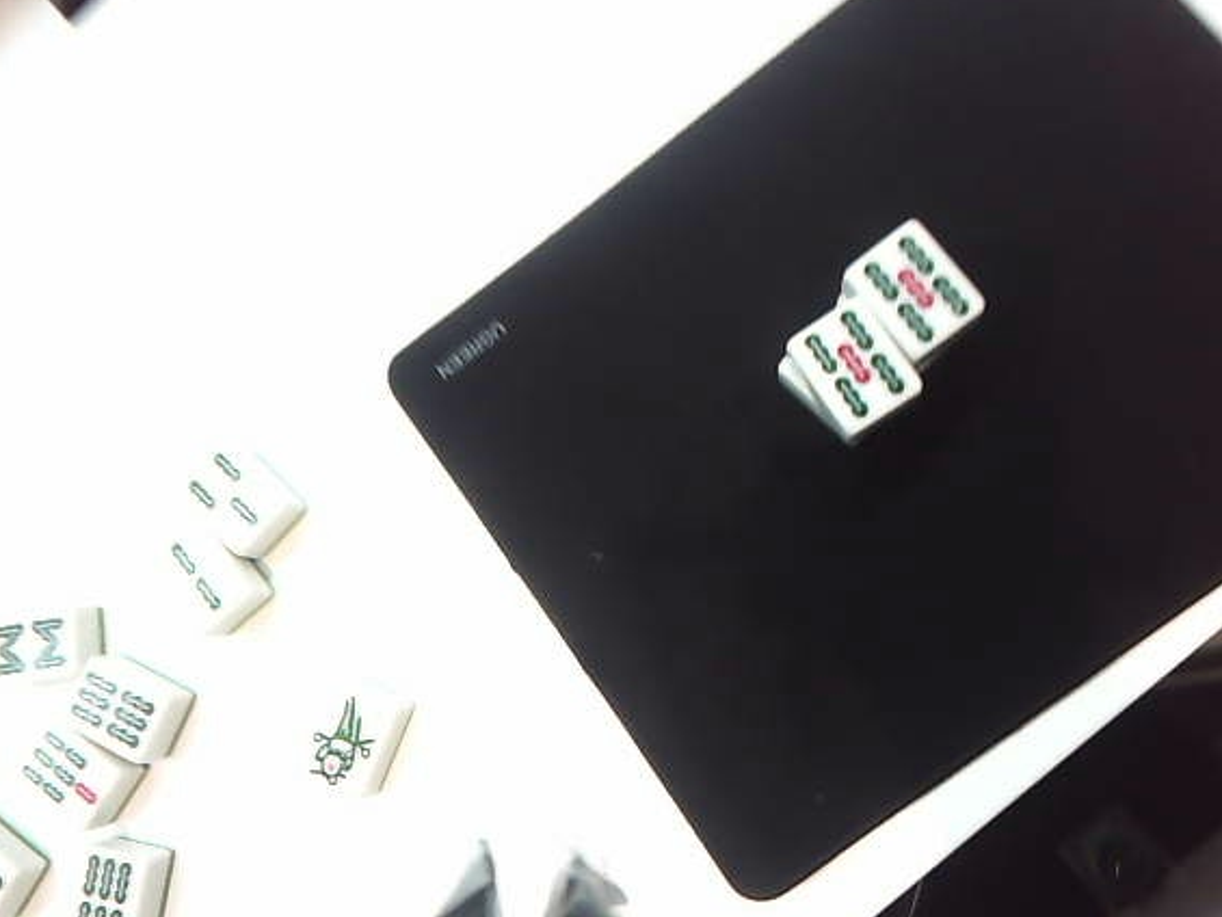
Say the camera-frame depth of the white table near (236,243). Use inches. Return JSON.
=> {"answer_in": 18.7}
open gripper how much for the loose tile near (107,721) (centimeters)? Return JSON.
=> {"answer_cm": 4.8}
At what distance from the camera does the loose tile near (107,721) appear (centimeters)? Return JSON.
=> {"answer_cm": 43.6}
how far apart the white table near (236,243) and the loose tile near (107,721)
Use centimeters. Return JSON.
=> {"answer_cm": 22.9}
